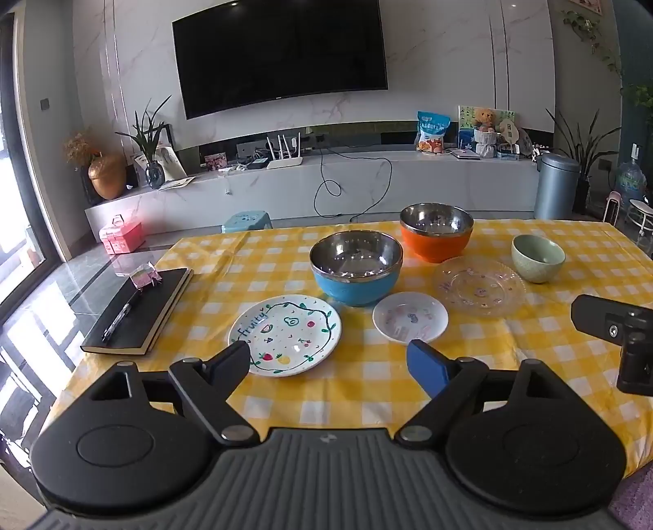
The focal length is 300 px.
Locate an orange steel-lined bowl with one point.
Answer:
[436,237]

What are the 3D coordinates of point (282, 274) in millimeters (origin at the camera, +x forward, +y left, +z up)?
(527, 78, -3)

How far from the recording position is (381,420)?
281mm

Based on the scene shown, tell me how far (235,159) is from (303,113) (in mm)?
541

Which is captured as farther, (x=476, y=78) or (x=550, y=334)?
(x=476, y=78)

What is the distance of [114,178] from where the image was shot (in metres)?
1.758

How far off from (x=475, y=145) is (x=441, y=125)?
0.812 feet

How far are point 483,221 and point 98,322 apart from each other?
80.3 cm

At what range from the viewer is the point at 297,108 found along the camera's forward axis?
165.4cm

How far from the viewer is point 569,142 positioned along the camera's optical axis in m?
1.449

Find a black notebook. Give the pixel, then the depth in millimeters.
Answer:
[137,312], 434 millimeters

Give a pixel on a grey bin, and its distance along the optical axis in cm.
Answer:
(557, 186), 128.8 cm

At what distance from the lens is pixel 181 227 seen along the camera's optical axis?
1835 mm

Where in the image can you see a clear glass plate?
(480, 285)

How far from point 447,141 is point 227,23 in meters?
1.549

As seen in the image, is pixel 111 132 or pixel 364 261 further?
pixel 111 132

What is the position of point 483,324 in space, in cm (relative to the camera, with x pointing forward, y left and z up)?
(37.2, -21.1, -7.1)

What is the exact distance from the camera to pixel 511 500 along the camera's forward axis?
0.113 feet

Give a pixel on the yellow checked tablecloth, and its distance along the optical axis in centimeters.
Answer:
(367, 387), 31.8 centimeters

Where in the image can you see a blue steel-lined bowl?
[356, 267]

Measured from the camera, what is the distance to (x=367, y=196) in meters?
1.663

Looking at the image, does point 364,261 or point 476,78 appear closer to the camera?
point 364,261

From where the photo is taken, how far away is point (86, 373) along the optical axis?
0.348m
